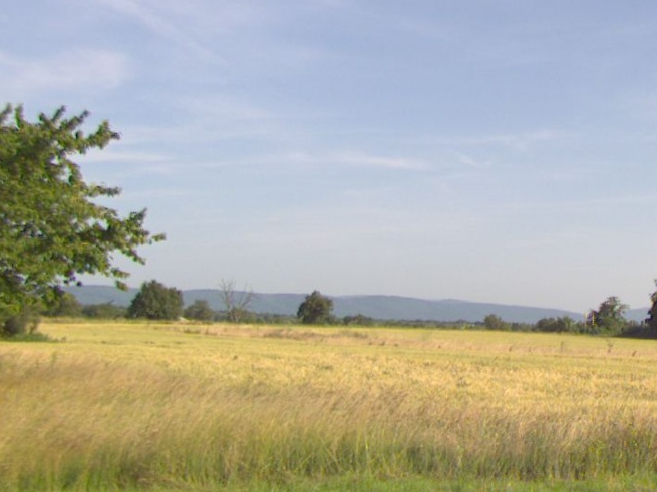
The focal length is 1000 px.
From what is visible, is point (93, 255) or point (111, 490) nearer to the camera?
point (111, 490)

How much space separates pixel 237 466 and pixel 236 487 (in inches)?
22.1

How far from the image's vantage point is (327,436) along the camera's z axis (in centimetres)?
1178

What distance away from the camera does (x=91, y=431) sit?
1229cm

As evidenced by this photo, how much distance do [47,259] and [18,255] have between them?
0.69m

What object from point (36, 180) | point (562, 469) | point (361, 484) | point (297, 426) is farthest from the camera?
point (36, 180)

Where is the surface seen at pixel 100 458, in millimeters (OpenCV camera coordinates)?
(-2437, 2265, 11317)

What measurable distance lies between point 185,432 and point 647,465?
5548 mm

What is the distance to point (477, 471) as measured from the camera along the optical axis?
11.6 meters

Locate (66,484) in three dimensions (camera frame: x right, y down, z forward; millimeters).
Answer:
(-2772, 2495, 11181)

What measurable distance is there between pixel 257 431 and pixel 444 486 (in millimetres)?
2516

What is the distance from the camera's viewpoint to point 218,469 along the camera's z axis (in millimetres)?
11469

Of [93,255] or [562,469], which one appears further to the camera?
[93,255]

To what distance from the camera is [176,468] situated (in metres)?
11.3

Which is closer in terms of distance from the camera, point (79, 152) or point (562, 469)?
point (562, 469)

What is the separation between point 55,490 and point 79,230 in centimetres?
1736

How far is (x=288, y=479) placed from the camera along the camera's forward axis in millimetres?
11326

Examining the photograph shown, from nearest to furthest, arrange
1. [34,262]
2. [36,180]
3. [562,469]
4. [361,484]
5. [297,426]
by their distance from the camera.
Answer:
[361,484], [562,469], [297,426], [34,262], [36,180]

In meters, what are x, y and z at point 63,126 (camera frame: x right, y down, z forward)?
(-6.09, -2.63, 25.33)

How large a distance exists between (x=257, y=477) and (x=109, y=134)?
17231mm

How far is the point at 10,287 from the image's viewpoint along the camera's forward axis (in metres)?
28.4

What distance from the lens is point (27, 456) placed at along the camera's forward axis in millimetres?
11406

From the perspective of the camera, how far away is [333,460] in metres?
11.7
